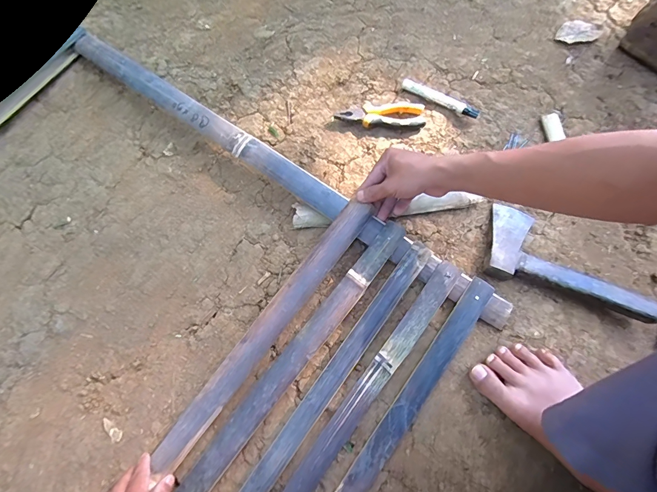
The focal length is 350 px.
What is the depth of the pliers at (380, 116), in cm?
61.0
